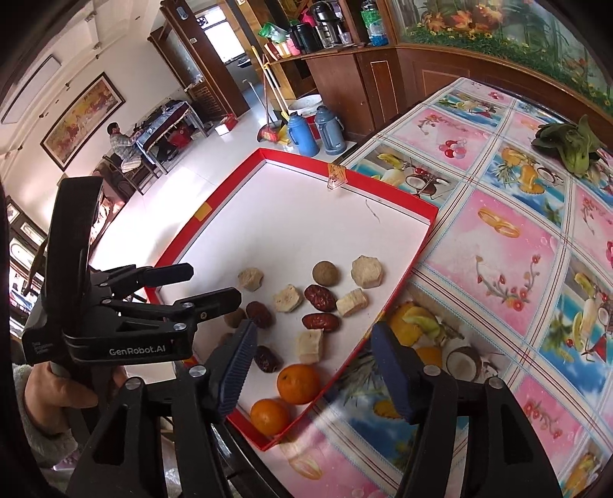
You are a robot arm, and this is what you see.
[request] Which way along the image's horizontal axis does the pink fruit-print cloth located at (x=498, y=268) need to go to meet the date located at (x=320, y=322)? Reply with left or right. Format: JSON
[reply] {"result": "left"}
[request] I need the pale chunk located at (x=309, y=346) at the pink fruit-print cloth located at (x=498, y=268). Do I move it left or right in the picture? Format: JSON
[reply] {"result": "right"}
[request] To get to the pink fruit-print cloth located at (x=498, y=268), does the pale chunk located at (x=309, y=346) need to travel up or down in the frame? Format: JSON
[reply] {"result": "up"}
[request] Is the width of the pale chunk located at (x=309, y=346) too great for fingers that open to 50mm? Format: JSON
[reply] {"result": false}
